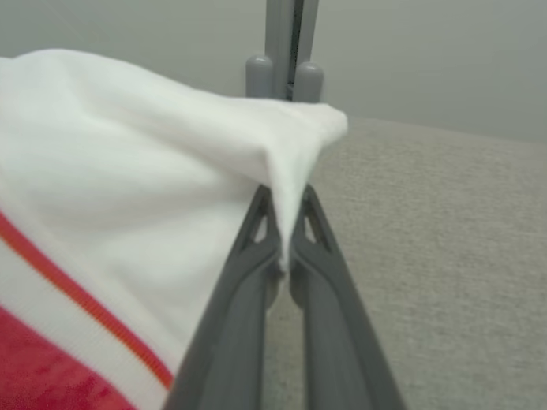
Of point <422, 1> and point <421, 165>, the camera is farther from point <422, 1>.
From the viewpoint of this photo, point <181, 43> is 525 mm away.
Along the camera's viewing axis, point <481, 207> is 203 mm out.
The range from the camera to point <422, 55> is 471 mm.
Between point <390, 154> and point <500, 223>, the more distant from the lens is point <390, 154>.
